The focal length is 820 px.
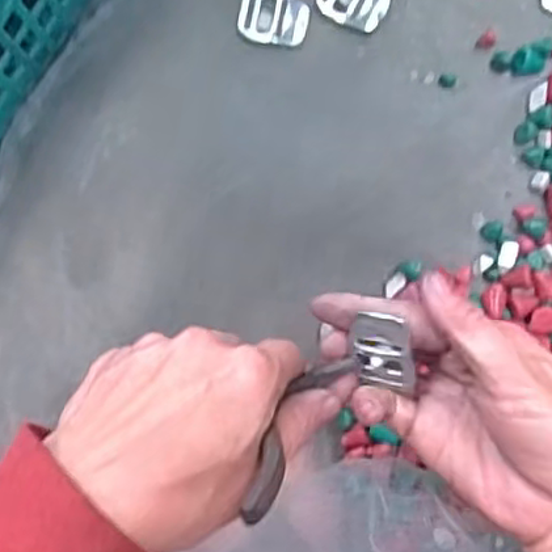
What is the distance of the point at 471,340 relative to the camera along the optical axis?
1.081ft

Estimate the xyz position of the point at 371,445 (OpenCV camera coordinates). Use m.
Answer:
(0.053, 0.094, 0.456)

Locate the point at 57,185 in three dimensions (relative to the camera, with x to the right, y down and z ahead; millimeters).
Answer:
(-121, -50, 456)

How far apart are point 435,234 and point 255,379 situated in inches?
8.29

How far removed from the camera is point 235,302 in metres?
0.479

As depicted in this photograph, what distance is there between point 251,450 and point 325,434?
184 mm

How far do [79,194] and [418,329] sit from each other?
21.2 cm

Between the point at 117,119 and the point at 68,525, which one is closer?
the point at 68,525

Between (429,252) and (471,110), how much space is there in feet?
0.274

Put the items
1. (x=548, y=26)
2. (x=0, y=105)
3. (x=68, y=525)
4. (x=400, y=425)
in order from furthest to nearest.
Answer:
(x=548, y=26), (x=0, y=105), (x=400, y=425), (x=68, y=525)

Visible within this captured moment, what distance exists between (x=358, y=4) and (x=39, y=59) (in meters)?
0.179

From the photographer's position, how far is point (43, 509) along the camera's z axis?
0.249 metres

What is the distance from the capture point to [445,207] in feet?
1.529

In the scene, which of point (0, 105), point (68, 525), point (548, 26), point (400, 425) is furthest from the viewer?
point (548, 26)

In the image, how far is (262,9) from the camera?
476 millimetres

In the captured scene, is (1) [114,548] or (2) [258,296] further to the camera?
(2) [258,296]

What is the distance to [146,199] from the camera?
46.9cm

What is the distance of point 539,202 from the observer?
471 millimetres

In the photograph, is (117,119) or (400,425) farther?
(117,119)

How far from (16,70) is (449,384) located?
10.57 inches

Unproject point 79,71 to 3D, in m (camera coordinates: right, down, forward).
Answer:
(-0.106, -0.110, 0.450)

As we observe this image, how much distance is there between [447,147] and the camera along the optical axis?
0.470 metres

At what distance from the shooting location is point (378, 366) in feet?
1.179
